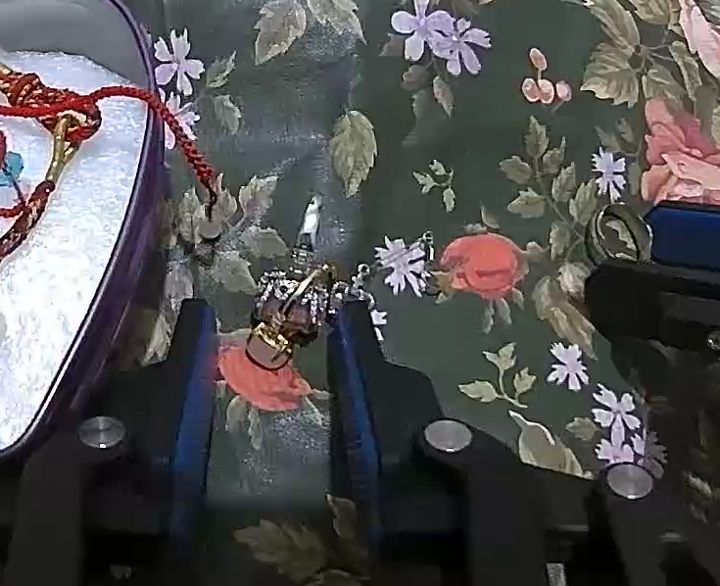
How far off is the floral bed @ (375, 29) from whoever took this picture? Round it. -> about 14 centimeters
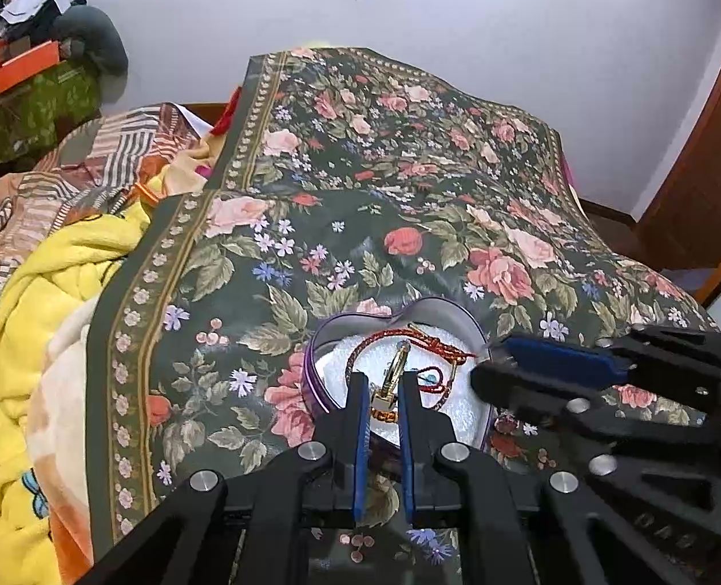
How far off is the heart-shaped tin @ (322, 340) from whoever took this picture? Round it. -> about 18 centimeters
